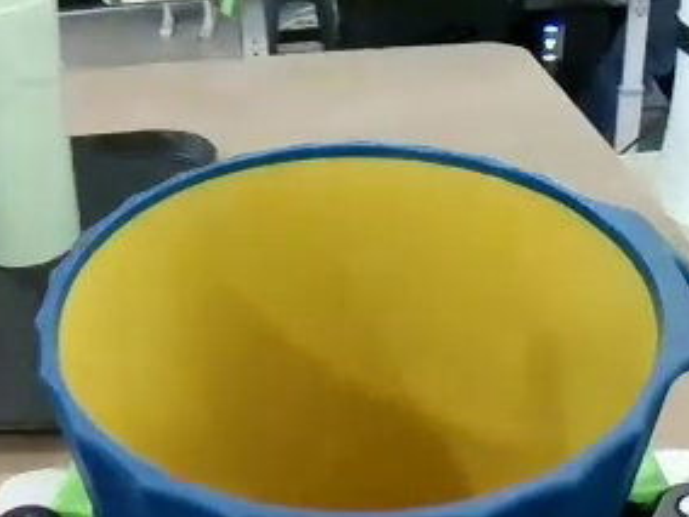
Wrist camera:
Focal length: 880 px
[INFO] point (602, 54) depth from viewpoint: 231.8 centimetres
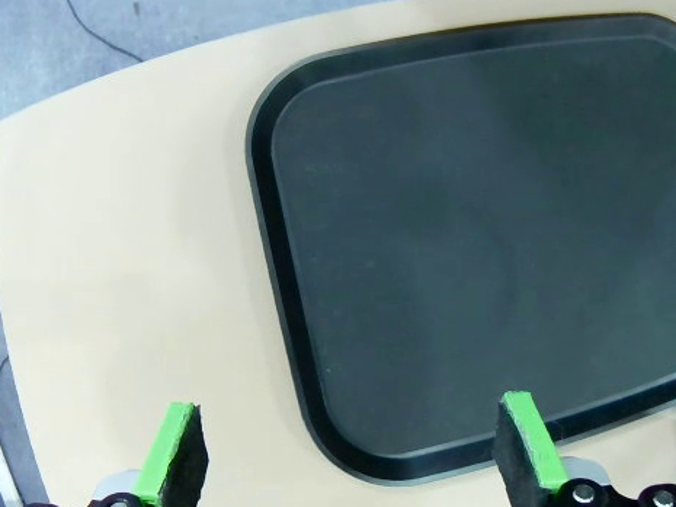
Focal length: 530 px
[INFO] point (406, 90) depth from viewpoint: 31.8 centimetres
